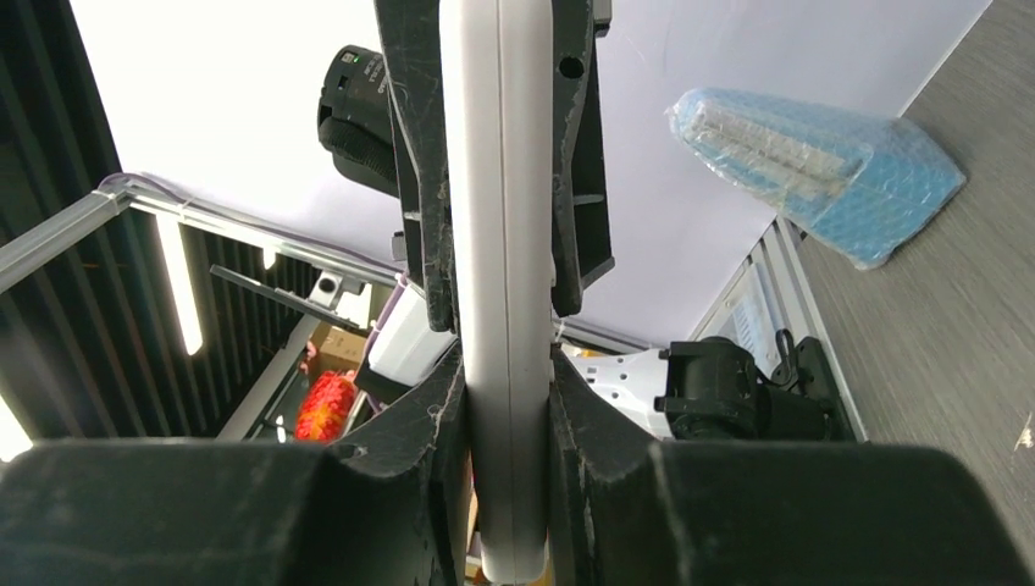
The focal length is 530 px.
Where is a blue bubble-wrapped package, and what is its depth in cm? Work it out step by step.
Position in the image: (853, 173)
Edges: (725, 89), (926, 222)
Apparent size = √((926 − 725)² + (222 − 89)²) = 241 px
Real size ≈ 19.0 cm
Distance = focal length × real size / apparent size = 530 × 19.0 / 241 = 41.8 cm
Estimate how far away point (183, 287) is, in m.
2.90
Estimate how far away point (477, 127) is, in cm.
7.9
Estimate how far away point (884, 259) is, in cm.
44.6
